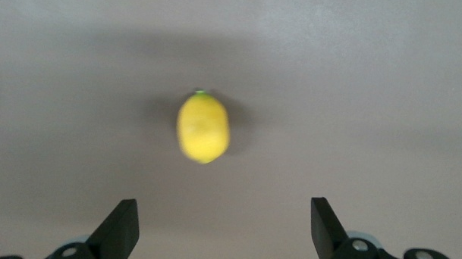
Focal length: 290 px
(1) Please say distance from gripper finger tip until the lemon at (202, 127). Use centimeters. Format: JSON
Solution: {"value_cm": 19.4}
